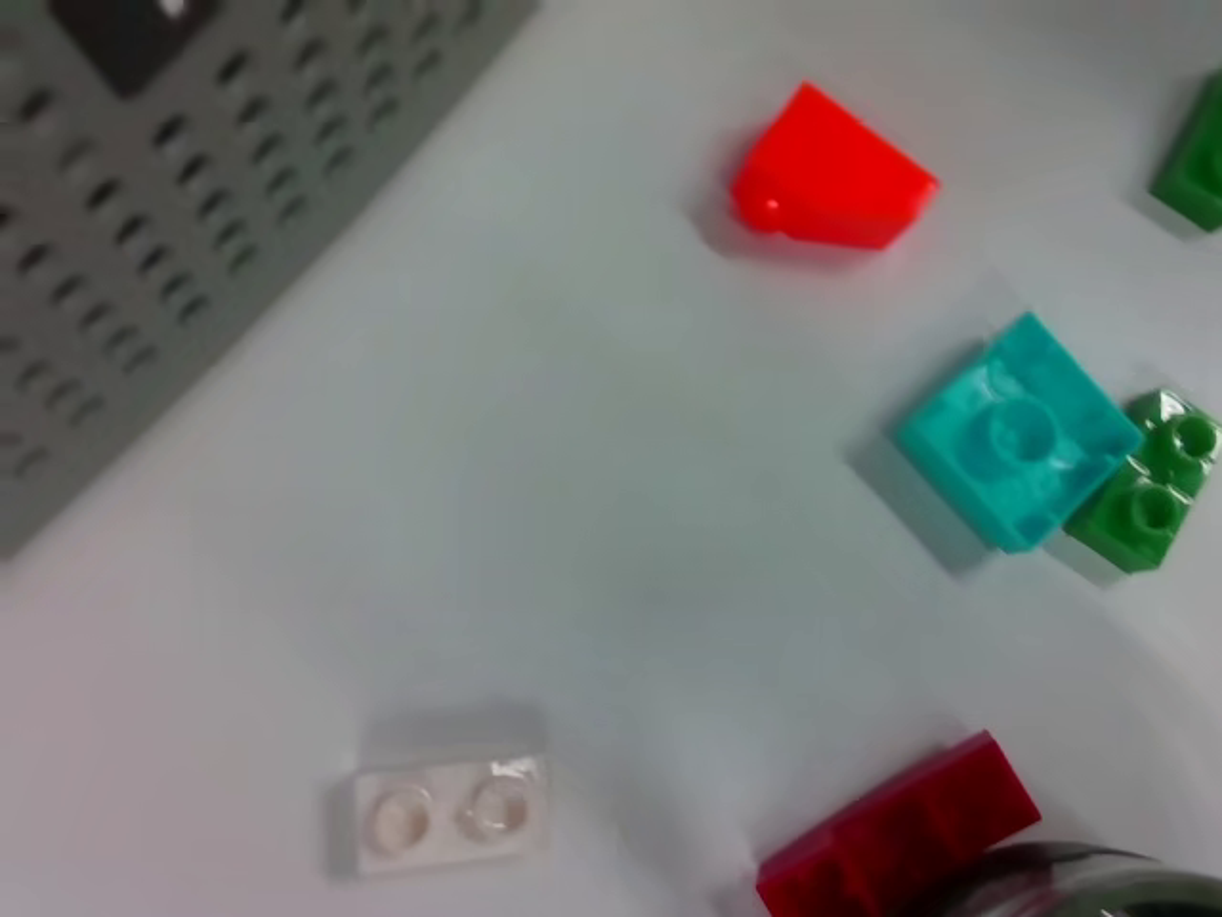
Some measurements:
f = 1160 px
<question>Asked which side of the white block at (464, 810) the small red block at (821, 180) is on, which answer would be a lie, right or left?</question>
<answer>left</answer>
<question>If the arm adds an item to the left end of the row formed by the small red block at (821, 180) and the white block at (464, 810), which one does it go next to, the small red block at (821, 180) or the white block at (464, 810)?</question>
<answer>the white block</answer>
